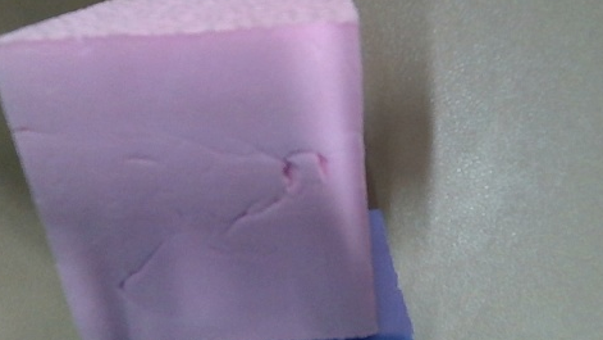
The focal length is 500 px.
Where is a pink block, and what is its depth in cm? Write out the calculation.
Position in the image: (186, 125)
Edges: (30, 183), (363, 157)
Apparent span = √((363 − 30)² + (183 − 157)²) = 334 px
True span ≈ 6.2 cm
Depth = focal length × true span ÷ apparent span = 500 × 6.2 ÷ 334 = 9.3 cm
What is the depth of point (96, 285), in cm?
10.0
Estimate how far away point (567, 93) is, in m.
0.14
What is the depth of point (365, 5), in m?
0.14
